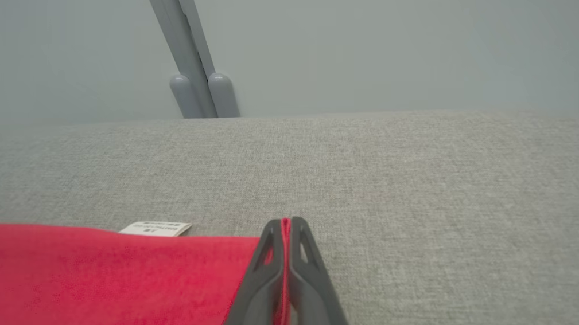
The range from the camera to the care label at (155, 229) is 12.5 centimeters.
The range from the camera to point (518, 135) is 17.1 centimeters.
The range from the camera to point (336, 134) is 18.3 centimeters.
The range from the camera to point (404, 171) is 15.1 centimeters.
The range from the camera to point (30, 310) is 9.7 centimeters.
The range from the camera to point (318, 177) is 15.1 centimeters.
